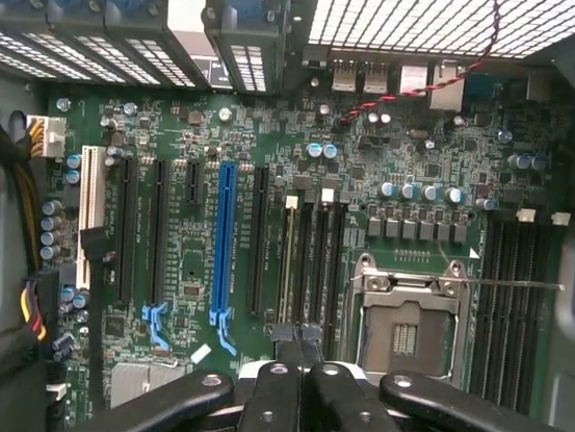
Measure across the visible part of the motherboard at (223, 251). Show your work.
Actual span: about 31.6 cm
Edge pixels: (43, 256), (557, 243)
Span in pixels = sqrt((557 - 43)^2 + (256 - 243)^2) = 514 px
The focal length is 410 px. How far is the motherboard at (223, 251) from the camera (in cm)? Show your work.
Distance = focal length * actual span / span in pixels = 410 * 31.6 / 514 = 25.2 cm
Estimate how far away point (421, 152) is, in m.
0.248
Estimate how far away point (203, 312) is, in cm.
25.7
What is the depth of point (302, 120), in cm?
24.9
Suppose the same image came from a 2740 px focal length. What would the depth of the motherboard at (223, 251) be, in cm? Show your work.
Distance = focal length * actual span / span in pixels = 2740 * 31.6 / 514 = 168.5 cm
